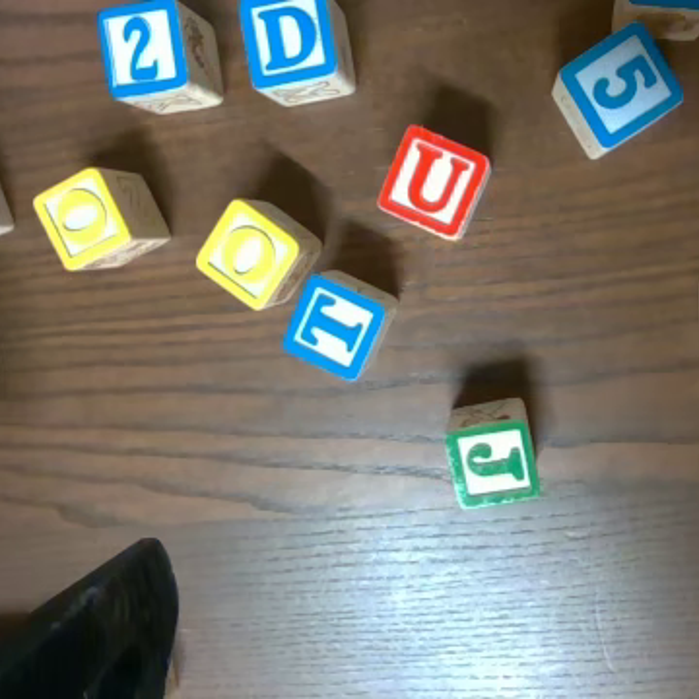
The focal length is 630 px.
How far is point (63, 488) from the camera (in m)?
0.28
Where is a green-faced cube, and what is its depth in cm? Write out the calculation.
Location: (488, 428)
Opposite edges: (451, 461), (531, 446)
Apparent size = sqrt((531 - 451)**2 + (461 - 446)**2) = 81 px
True size ~ 2.9 cm
Distance = focal length * true size / apparent size = 630 * 2.9 / 81 = 22.6 cm
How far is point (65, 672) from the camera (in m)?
0.07
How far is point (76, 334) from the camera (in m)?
0.27
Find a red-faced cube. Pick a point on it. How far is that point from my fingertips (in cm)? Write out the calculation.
Where the fingertips would meet: pixel (427, 578), depth ~ 9.5 cm
Red-faced cube: pixel (441, 171), depth ~ 21.1 cm
Forward = object depth - fingertip depth = 21.1 - 9.5 = 11.6 cm
Right of the fingertips ~ 0.4 cm
Down from the fingertips ~ -9.3 cm
Total distance = sqrt(forward**2 + right**2 + down**2) = sqrt(11.6**2 + 0.4**2 + (-9.3)**2) = 14.9 cm
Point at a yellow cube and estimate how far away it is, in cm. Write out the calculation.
Location: (99, 216)
Opposite edges: (53, 242), (151, 193)
Apparent size = sqrt((151 - 53)**2 + (242 - 193)**2) = 110 px
True size ~ 4.0 cm
Distance = focal length * true size / apparent size = 630 * 4.0 / 110 = 22.9 cm
